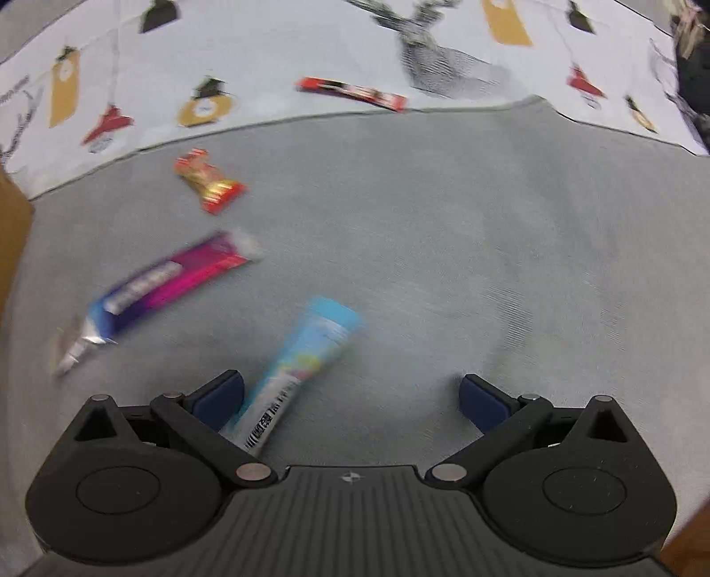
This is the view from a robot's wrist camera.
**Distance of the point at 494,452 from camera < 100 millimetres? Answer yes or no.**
Yes.

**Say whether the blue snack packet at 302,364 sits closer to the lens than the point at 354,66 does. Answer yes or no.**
Yes.

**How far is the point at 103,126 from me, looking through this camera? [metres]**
Its depth is about 0.264 metres.

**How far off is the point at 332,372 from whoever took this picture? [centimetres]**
It's about 15.1 centimetres away.

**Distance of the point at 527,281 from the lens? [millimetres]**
It's roughly 175 millimetres from the lens.

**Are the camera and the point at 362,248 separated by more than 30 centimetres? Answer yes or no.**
No.

